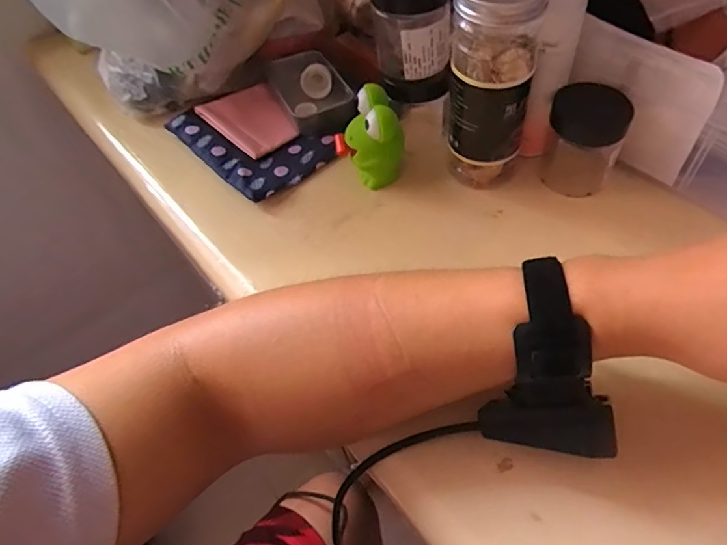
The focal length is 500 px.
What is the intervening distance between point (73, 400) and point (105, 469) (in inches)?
1.38

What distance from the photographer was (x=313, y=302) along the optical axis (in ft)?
0.903

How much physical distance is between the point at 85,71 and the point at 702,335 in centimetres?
67.6

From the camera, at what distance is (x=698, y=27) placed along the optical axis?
398 millimetres

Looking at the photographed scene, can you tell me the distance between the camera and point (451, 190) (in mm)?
416

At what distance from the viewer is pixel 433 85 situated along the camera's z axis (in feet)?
1.305

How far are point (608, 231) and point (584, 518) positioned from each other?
220mm

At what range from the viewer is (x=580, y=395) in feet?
0.822

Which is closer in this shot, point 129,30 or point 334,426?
point 334,426

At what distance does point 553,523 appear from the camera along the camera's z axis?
10.39 inches

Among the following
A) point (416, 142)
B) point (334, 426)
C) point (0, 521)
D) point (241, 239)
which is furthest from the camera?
point (416, 142)

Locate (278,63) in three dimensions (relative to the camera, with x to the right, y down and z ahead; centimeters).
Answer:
(-8.2, -20.6, 50.7)

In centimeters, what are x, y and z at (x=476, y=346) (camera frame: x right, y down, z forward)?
(5.6, 3.6, 24.3)

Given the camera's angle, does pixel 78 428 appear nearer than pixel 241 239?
Yes

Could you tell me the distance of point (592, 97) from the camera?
13.75 inches

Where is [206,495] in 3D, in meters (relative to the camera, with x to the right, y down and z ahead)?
(-0.284, 0.408, 0.954)

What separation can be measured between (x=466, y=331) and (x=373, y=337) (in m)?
0.047

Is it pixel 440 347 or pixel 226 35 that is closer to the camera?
pixel 440 347

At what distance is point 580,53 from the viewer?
14.84 inches

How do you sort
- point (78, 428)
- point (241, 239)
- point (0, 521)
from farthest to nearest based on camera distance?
point (241, 239), point (78, 428), point (0, 521)

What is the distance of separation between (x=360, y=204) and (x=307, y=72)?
0.522 feet

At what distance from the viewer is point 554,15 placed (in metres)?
0.329

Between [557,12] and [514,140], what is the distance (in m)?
0.089
